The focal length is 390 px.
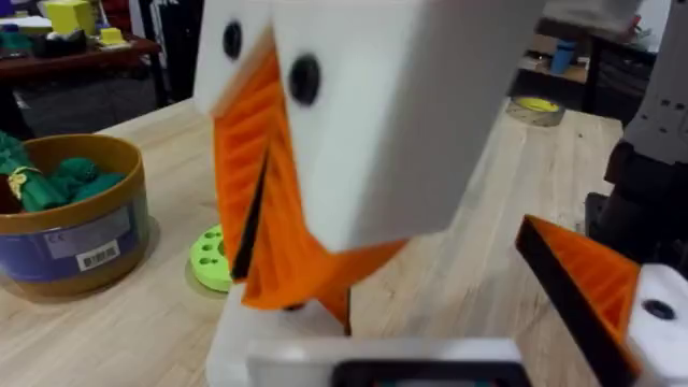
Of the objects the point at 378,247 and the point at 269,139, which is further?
the point at 269,139

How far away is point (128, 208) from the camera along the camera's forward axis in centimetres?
33.7

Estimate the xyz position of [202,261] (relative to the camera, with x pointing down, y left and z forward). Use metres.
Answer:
(0.061, 0.130, 0.370)

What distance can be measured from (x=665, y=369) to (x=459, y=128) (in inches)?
2.41

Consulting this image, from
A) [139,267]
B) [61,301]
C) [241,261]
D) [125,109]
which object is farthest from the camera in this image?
[125,109]

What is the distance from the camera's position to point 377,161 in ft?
0.244

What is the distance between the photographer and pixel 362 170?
0.076 m

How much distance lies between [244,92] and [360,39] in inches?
2.61

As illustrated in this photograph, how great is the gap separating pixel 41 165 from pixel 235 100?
0.359 m

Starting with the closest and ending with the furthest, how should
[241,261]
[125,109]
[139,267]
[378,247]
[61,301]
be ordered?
[378,247] < [241,261] < [61,301] < [139,267] < [125,109]

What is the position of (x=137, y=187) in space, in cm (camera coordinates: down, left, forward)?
(-0.9, 18.0, 34.6)

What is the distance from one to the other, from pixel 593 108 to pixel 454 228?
4.435 ft

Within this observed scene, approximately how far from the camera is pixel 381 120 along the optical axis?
0.071 m

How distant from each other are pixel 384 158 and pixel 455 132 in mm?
17

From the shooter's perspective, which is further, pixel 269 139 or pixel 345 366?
pixel 269 139

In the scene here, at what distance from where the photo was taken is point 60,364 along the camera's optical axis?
292 millimetres

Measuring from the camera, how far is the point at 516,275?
1.342 ft

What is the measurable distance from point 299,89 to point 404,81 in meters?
0.028

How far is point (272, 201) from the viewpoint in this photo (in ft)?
0.382

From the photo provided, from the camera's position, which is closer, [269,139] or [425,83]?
[425,83]

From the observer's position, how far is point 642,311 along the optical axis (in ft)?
0.284

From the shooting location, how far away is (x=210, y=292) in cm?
36.0

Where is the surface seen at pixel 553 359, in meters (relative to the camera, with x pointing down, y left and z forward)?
(0.136, -0.178, 0.329)
